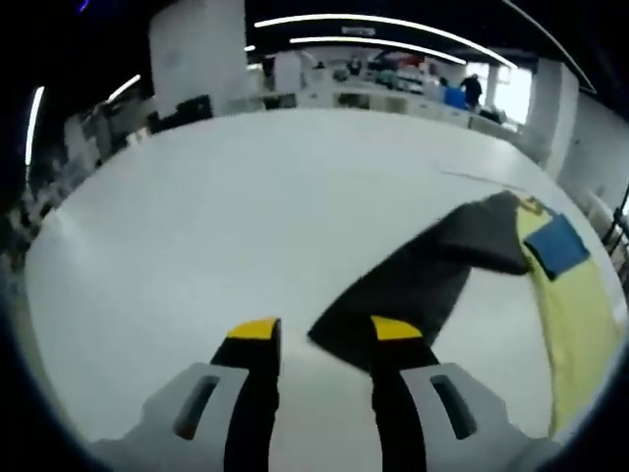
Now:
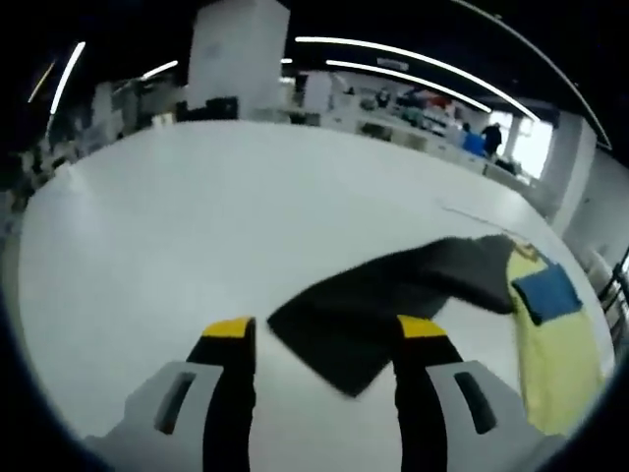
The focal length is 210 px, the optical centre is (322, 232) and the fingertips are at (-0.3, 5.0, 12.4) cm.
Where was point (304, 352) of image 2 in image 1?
[344, 353]
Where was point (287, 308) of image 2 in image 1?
[326, 315]
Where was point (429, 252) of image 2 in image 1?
[444, 224]
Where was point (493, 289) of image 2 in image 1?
[508, 251]
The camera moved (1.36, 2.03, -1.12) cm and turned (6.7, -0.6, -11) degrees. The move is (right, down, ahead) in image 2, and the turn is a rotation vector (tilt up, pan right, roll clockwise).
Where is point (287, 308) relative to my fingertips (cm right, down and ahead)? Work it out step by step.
Same point in image 1: (326, 315)
Lens distortion: small
Without the rotation = (326, 315) rotated by (-6.7, 0.6, 11) degrees = (309, 344)
Parallax in y = 344 - 308 = 36 px
Pixels from centre = 344 - 232 = 112 px
Depth = (focal length × move down - pixels from centre × move ahead) / parallax = (210 × 2.03 - 112 × (-1.12)) / 36 = (426.3 - (-125.44)) / 36 = 551.74 / 36 = 15.3 cm
Right of the camera ≈ -2.7 cm
Down from the camera ≈ 5.8 cm
Offset = (right, down, depth) - fingertips = (-2.7, 5.8, 15.3) - (-0.3, 5.0, 12.4) = (-2.4, 0.8, 2.9) cm
Would the fingertips close on that exact spot? no
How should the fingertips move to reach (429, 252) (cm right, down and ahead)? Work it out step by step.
Same point in image 1: (444, 224)
Lens distortion: large, but it has little effect on this depth
Without the rotation = (444, 224) rotated by (-6.7, 0.6, 11) degrees = (445, 273)
Parallax in y = 273 - 252 = 21 px
Pixels from centre = 273 - 232 = 41 px
Depth = (focal length × move down - pixels from centre × move ahead) / parallax = (210 × 2.03 - 41 × (-1.12)) / 21 = (426.3 - (-45.92)) / 21 = 472.22 / 21 = 22.5 cm
Right of the camera ≈ 12.7 cm
Down from the camera ≈ 2.3 cm
Offset = (right, down, depth) - fingertips = (12.7, 2.3, 22.5) - (-0.3, 5.0, 12.4) = (13.0, -2.7, 10.1) cm
Would the fingertips close on that exact spot? no
